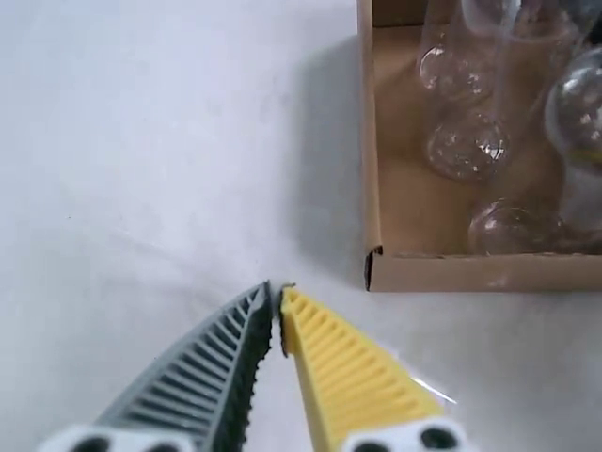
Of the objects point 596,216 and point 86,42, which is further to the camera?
point 86,42

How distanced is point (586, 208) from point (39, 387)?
0.248 meters

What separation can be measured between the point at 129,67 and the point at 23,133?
72 mm

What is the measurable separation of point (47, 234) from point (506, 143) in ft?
0.750

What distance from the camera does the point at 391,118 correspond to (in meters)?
0.215

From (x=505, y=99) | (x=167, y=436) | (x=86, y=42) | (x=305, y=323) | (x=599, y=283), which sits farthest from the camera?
(x=86, y=42)

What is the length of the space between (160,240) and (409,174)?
12.4 cm

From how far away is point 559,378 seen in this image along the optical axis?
0.159 meters

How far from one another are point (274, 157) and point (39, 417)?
155 mm

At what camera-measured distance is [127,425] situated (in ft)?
0.247

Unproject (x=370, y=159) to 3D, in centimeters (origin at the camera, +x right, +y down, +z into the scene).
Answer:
(2.4, -2.4, 15.0)

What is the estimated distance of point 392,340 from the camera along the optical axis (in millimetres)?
173

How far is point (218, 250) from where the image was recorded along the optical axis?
0.654ft

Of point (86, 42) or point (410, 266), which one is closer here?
point (410, 266)

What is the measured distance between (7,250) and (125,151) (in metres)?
0.076

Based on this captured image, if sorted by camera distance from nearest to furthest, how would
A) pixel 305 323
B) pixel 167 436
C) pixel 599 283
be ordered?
pixel 167 436, pixel 305 323, pixel 599 283

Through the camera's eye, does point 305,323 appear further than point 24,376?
No

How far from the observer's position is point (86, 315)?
0.195 metres

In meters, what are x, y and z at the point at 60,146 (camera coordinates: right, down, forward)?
(-0.134, -0.046, 0.238)

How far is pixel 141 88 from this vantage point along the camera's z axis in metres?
0.248

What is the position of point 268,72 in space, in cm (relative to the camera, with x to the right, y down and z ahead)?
(-1.9, -8.8, 24.0)

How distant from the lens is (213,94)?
0.785 feet

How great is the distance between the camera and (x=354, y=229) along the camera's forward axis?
0.194 metres
